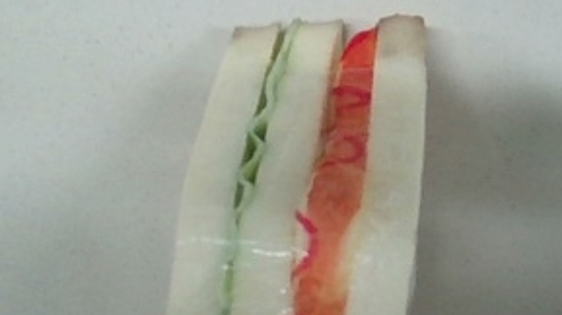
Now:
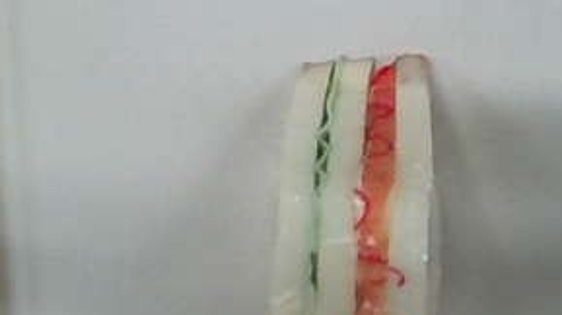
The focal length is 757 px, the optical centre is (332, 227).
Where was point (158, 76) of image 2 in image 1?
[28, 42]
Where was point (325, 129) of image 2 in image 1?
[261, 122]
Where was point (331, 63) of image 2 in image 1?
[277, 26]
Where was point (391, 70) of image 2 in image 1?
[370, 39]
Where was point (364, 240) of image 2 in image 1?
[306, 292]
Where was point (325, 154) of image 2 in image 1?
[256, 159]
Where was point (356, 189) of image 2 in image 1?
[300, 214]
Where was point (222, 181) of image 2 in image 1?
[124, 193]
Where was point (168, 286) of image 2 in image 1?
out of view
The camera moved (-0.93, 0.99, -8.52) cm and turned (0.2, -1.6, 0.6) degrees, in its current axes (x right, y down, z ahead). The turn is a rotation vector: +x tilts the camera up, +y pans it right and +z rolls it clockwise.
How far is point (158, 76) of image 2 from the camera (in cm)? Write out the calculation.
Match in image 1: (28, 42)
Lens distortion: small
With the camera's turn undone = (28, 42) rotated by (-0.2, 1.6, -0.6) degrees = (51, 50)
Parallax in x = 51 - 158 = -107 px
Pixels from centre = 51 - 332 = -281 px
Depth = (focal length · move right - pixels from centre · move ahead) / parallax = (757 · (-0.93) - (-281) · (-8.52)) / (-107) = (-704.01 - 2394.12) / (-107) = -3098.13 / (-107) = 29.0 cm
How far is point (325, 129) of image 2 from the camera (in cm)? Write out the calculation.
Match in image 1: (261, 122)
Lens distortion: small
With the camera's turn undone = (261, 122) rotated by (-0.2, 1.6, -0.6) degrees = (281, 126)
Parallax in x = 281 - 325 = -44 px
Pixels from centre = 281 - 332 = -51 px
Depth = (focal length · move right - pixels from centre · move ahead) / parallax = (757 · (-0.93) - (-51) · (-8.52)) / (-44) = (-704.01 - 434.52) / (-44) = -1138.53 / (-44) = 25.9 cm
